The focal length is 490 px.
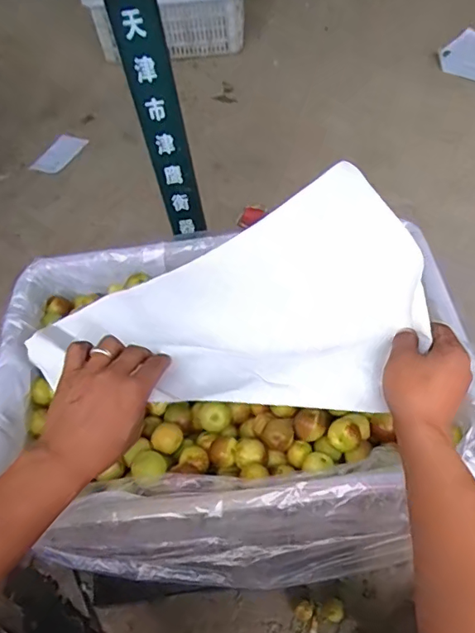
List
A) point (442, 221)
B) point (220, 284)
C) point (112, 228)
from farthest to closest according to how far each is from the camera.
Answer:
point (112, 228)
point (442, 221)
point (220, 284)

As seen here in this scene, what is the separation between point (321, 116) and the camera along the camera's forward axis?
1665 mm

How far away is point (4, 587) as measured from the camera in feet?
1.76

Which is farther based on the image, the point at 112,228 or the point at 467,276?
the point at 112,228

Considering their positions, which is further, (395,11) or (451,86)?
(395,11)

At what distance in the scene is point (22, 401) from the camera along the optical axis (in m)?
0.59

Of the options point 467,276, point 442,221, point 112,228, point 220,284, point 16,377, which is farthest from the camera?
point 112,228

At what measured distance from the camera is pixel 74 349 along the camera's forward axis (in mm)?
471

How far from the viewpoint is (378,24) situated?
5.755 ft

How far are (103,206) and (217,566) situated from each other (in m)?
1.18

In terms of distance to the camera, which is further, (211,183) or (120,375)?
(211,183)

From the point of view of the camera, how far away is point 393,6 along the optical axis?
5.851 feet

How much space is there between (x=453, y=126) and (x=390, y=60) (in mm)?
393

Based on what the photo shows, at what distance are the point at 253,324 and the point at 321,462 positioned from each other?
0.551 ft

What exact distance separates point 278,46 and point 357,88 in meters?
0.35

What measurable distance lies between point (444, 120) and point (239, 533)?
1.40 meters

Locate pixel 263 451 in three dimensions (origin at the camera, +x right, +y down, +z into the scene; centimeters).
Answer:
(3.0, 15.3, 55.9)

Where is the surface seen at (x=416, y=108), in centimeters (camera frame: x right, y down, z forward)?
(56.9, -66.1, 156.7)

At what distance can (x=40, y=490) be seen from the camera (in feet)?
1.28

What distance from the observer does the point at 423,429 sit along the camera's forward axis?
1.363 ft

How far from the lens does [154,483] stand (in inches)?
20.86

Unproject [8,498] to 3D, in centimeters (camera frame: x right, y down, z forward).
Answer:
(-17.6, 14.0, 37.8)

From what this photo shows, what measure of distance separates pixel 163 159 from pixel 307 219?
1.500 ft
